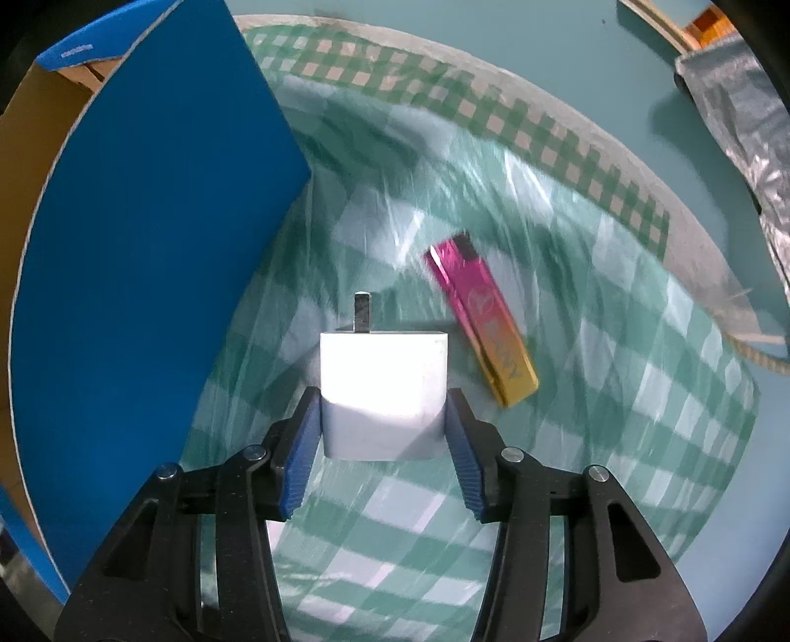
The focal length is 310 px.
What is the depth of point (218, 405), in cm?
13.3
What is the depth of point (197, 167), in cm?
6.1
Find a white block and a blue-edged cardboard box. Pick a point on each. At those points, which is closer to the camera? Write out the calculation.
White block: pixel (382, 382), depth ≈ 10.9 cm
Blue-edged cardboard box: pixel (152, 163), depth ≈ 4.6 cm
Comparison: 4.6 < 10.9
Closer: blue-edged cardboard box
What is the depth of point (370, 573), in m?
0.14
